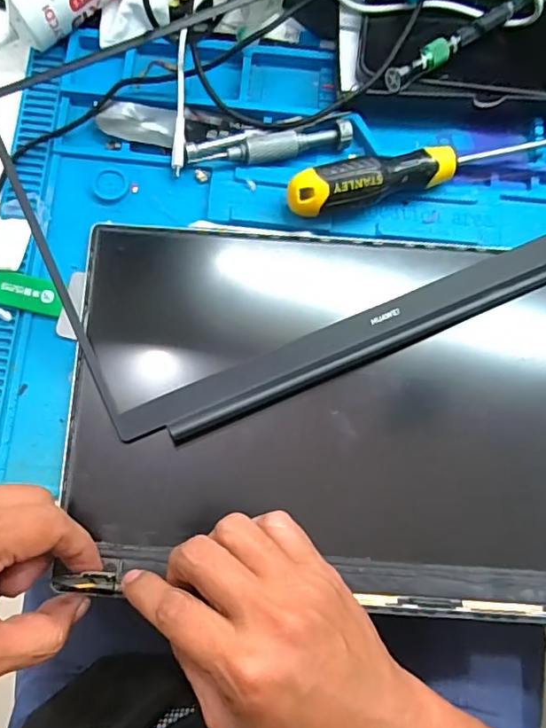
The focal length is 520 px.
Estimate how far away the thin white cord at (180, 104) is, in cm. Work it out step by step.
Edges: (185, 27), (177, 176)
Actual size across the view ≈ 9.8 cm
Apparent size = √((185 - 177)² + (176 - 27)²) = 149 px
Depth = focal length · actual size / apparent size = 520 · 9.8 / 149 = 34.2 cm
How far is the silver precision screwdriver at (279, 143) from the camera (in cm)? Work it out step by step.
Edges: (186, 157), (353, 133)
Actual size across the view ≈ 11.0 cm
Apparent size = √((353 - 186)² + (157 - 133)²) = 169 px
Depth = focal length · actual size / apparent size = 520 · 11.0 / 169 = 33.8 cm
